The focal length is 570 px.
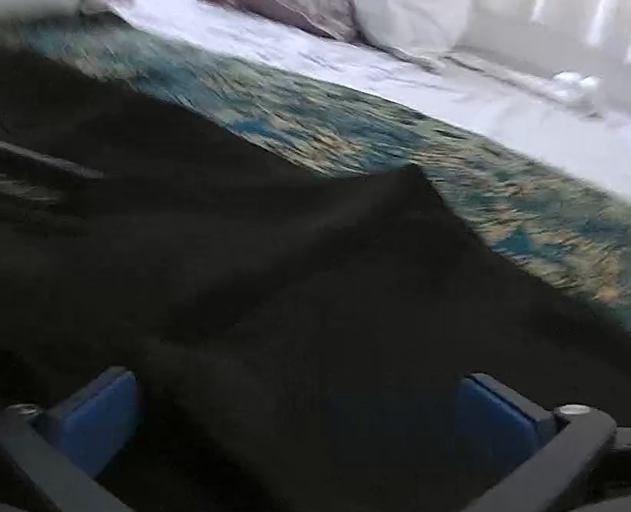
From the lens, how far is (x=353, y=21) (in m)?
1.09

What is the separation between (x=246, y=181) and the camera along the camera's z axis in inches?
12.45

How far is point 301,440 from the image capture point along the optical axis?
181 mm

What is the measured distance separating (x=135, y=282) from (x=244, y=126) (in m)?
0.25

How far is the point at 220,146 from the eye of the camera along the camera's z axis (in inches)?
13.14

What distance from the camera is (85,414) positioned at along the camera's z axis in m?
0.10

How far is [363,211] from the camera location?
304 millimetres

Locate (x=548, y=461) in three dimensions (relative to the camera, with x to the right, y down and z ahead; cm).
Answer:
(3.4, 3.0, 7.4)

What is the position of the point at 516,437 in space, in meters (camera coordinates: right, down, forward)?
(0.040, 0.036, 0.105)

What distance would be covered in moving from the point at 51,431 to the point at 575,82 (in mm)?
1292

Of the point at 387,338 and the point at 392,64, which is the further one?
the point at 392,64

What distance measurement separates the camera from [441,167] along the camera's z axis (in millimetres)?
485

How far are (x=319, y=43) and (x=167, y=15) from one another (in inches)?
10.85

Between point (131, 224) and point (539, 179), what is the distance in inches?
16.75

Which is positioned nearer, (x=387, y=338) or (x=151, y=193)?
(x=387, y=338)

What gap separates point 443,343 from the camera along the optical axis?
248 millimetres

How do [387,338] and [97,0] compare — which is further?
[97,0]

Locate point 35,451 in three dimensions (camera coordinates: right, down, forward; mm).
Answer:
(-40, 29, 73)

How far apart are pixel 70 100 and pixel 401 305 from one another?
231mm

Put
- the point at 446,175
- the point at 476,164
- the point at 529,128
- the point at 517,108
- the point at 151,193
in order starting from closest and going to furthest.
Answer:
the point at 151,193 < the point at 446,175 < the point at 476,164 < the point at 529,128 < the point at 517,108

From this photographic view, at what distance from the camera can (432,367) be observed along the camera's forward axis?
0.761ft

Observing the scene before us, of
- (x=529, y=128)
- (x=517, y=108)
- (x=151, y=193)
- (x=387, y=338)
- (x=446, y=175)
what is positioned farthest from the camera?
(x=517, y=108)

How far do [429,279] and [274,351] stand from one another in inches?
4.17
